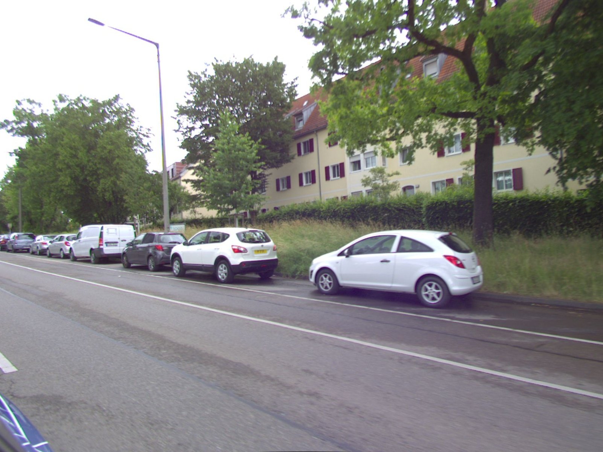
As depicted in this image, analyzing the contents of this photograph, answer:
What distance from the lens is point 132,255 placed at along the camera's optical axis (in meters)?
15.4

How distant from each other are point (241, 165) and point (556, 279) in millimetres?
15397

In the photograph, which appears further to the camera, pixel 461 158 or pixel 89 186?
pixel 89 186

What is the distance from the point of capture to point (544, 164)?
831 inches

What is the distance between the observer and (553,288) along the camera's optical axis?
7579 mm

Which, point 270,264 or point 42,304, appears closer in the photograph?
point 42,304

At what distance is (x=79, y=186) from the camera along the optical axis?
105 ft

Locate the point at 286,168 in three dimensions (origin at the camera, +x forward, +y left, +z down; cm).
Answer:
(3818, 152, -565)

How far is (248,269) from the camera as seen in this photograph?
34.8 feet

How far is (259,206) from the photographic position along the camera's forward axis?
20.3 metres

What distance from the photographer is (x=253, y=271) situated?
10777 millimetres

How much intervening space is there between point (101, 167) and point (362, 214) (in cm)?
2255

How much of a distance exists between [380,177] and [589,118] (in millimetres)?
15839

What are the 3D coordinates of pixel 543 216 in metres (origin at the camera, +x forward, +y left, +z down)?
(16.09, -10.46, -0.39)

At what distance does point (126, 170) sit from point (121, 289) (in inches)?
847

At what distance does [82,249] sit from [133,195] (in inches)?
548

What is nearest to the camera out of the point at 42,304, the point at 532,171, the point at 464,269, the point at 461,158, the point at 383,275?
the point at 464,269

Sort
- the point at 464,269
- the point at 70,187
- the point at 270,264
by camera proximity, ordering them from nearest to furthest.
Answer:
1. the point at 464,269
2. the point at 270,264
3. the point at 70,187

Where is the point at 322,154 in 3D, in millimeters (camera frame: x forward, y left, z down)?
(34259, -1943, -6319)

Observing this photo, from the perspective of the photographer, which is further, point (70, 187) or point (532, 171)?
point (70, 187)

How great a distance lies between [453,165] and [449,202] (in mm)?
7564

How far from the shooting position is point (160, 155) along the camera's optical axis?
20009mm

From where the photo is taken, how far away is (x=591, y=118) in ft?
25.2
